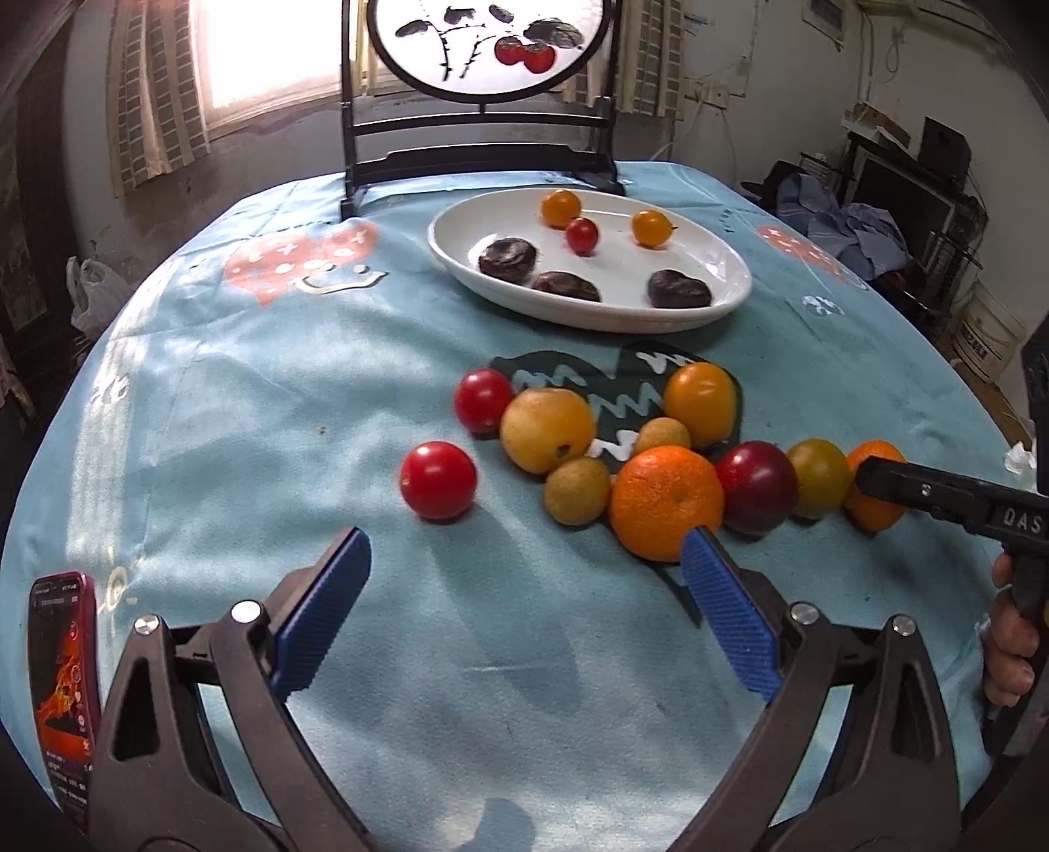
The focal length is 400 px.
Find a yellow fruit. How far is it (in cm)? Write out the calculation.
Location: (548, 430)
Opposite edges: (504, 449), (588, 404)
Size in pixels = √((588 - 504)² + (449 - 404)²) = 95 px
Physical size ≈ 4.0 cm
Distance = focal length · physical size / size in pixels = 400 · 4.0 / 95 = 16.8 cm
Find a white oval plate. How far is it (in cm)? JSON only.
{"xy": [722, 263], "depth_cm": 30.3}
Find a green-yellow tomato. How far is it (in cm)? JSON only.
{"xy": [818, 479], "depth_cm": 14.4}
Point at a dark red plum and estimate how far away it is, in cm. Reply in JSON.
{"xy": [756, 487], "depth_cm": 13.7}
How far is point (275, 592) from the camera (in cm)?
7.1
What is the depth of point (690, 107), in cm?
91.2
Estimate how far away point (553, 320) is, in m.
0.227
